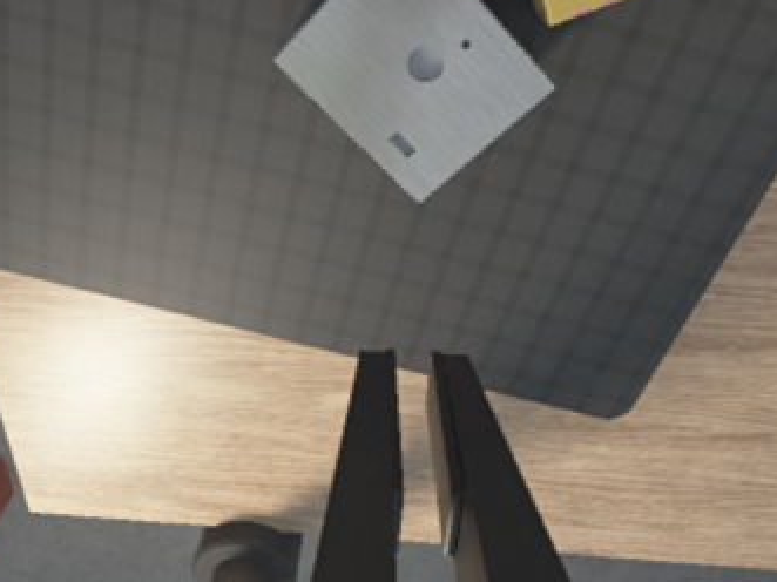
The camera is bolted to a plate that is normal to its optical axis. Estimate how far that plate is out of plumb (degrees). 58°
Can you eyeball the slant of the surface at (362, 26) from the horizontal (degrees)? 0°
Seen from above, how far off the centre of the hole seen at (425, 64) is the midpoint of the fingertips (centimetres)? 1.0 cm
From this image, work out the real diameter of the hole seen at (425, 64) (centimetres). 1.8 cm
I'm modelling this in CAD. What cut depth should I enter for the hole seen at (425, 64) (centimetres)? 0.7 cm
